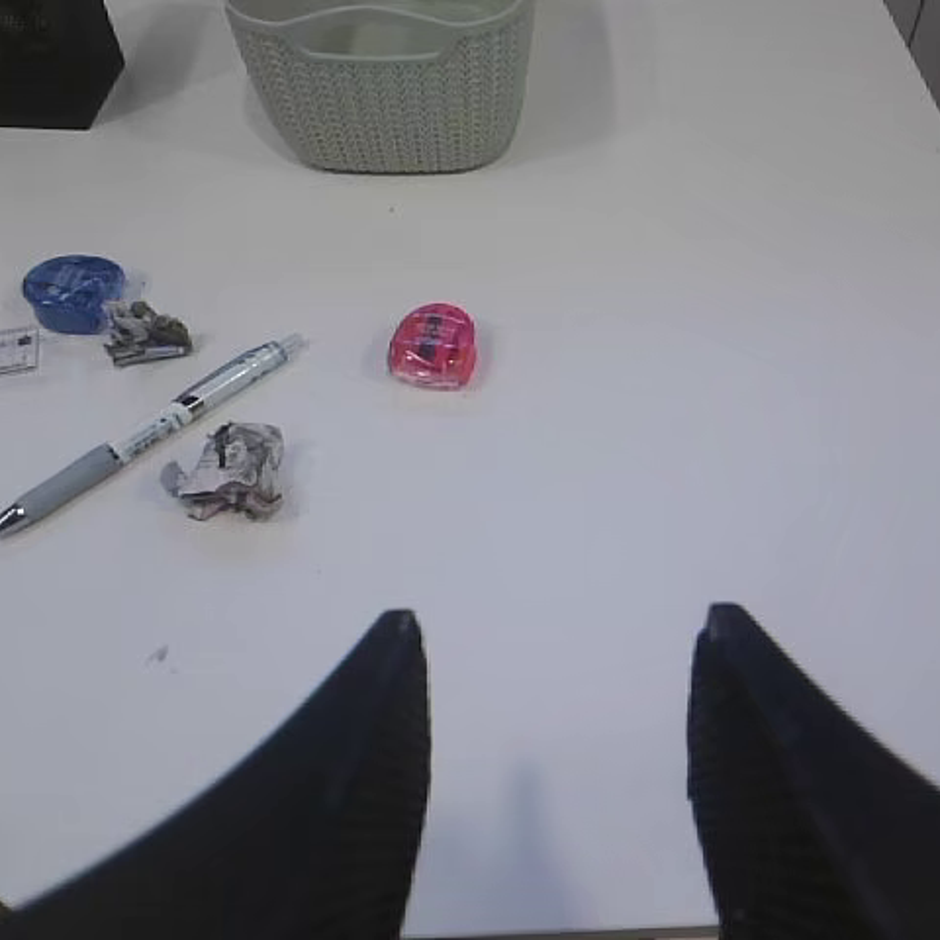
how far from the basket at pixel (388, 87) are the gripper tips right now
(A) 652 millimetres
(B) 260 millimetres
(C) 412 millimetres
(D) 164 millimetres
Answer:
C
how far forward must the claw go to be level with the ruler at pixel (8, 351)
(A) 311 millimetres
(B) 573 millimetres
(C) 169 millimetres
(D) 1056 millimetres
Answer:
A
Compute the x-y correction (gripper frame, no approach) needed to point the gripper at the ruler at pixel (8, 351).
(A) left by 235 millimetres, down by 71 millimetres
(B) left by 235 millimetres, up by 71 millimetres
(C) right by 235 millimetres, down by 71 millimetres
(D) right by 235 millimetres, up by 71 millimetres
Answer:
A
